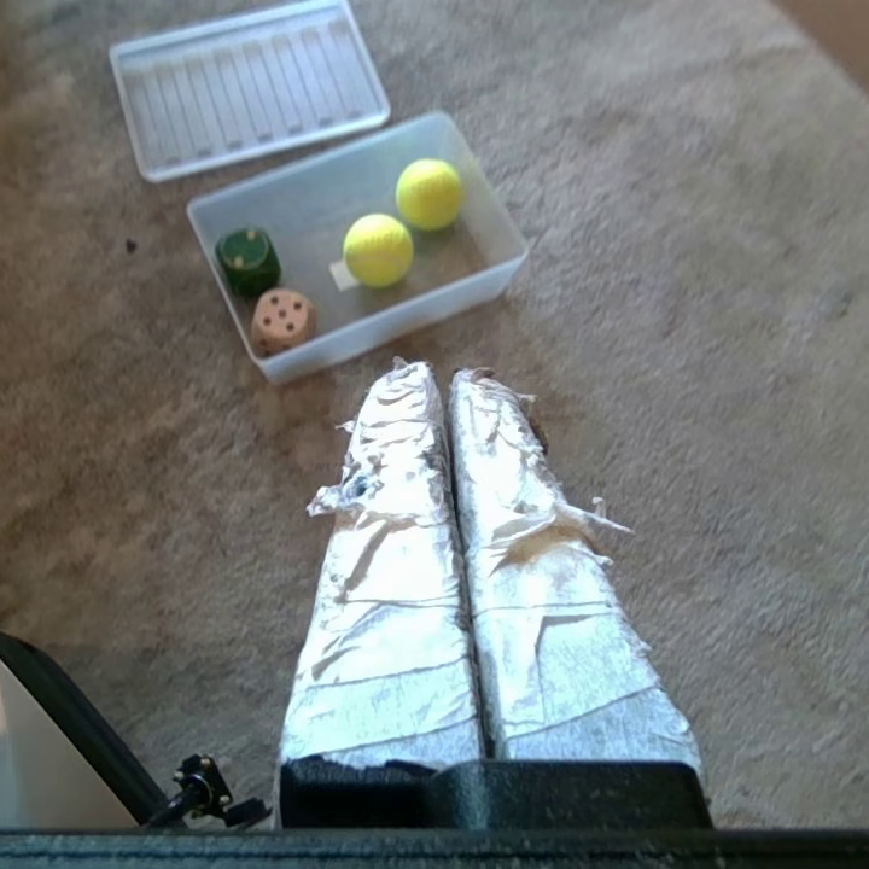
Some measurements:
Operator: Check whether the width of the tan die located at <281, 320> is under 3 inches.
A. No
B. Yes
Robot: B
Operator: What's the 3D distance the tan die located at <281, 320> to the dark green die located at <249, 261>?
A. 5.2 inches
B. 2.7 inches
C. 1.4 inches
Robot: B
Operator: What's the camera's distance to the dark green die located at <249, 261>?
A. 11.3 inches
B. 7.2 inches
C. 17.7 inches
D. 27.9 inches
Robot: D
